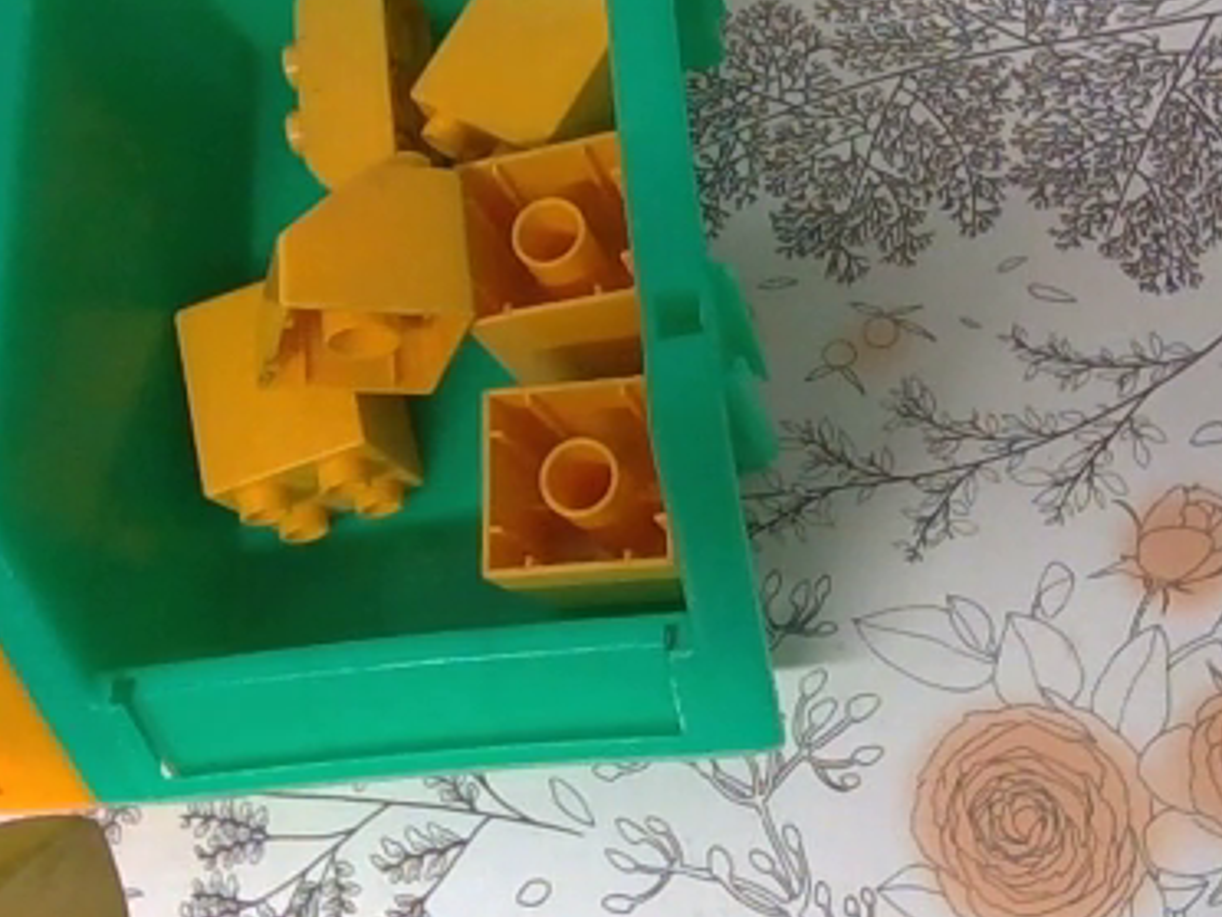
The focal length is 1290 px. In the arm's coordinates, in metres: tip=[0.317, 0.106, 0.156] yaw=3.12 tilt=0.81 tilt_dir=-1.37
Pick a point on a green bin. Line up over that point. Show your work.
Green bin: at (435, 714)
Going straight down, the gripper lands at: (862, 854)
Gap right in the image ≈ -0.065 m
Gap up in the image ≈ 0.023 m
Image right, in the arm's axes = (cos(yaw), sin(yaw)) = (cos(3.12), sin(3.12)) = (-1.000, 0.022)
Image up, in the arm's axes = (-sin(yaw), cos(yaw)) = (-0.022, -1.000)
Move = gap right × image right + gap up × image up = -0.065 × (-1.000, 0.022) + 0.023 × (-0.022, -1.000) = (0.064, -0.024) m
Target = tip + move = (0.317, 0.106) + (0.064, -0.024) = (0.381, 0.082) m
Length of the move = √(0.064² + (-0.024)²) = 0.068 m
Lined up to begin with (within 0.02 m)? 0.068 ≥ 0.02, so no
